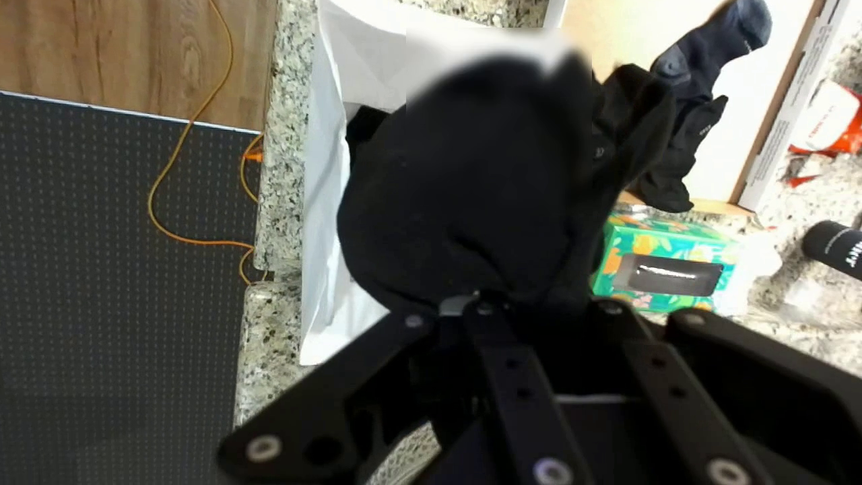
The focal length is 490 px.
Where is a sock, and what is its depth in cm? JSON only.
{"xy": [660, 187], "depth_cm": 70.2}
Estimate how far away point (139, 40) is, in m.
1.22
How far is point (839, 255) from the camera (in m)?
0.81
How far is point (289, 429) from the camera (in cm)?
8.6
